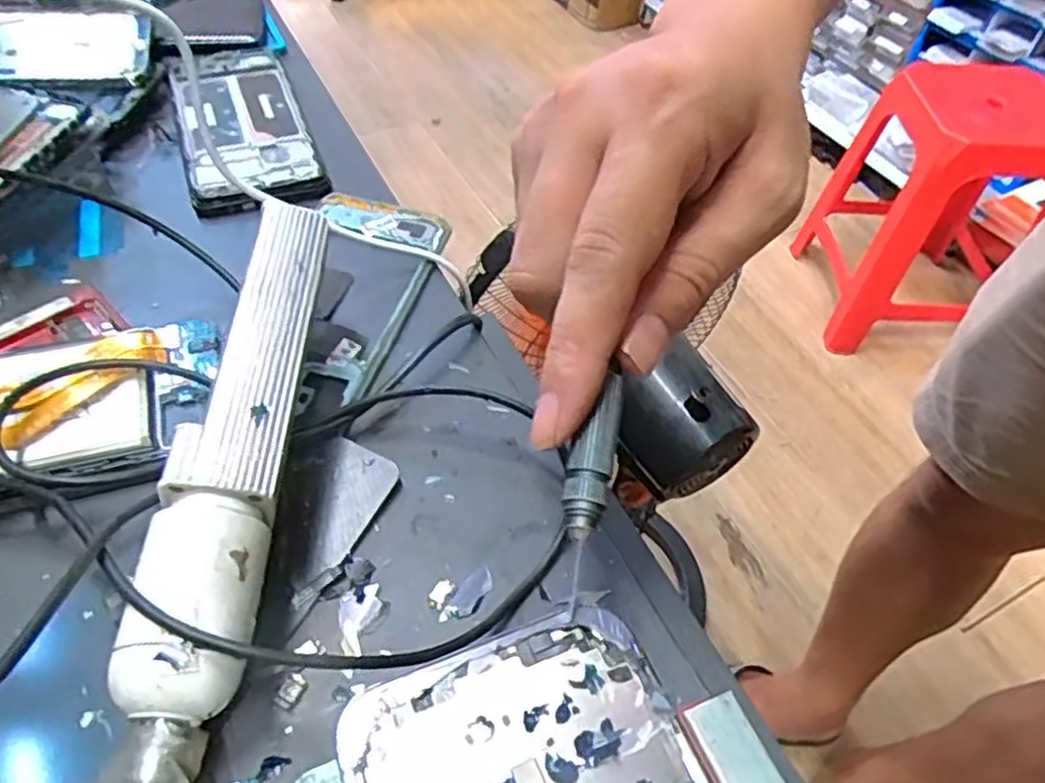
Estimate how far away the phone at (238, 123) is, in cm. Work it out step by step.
Edge pixels: (218, 52), (247, 209)
Physical span across the line of sight ≈ 9.7 cm
Span in pixels = √((247 - 218)² + (209 - 52)²) = 160 px
Focal length ≈ 730 px
Depth = focal length · physical span / span in pixels = 730 · 9.7 / 160 = 44.3 cm
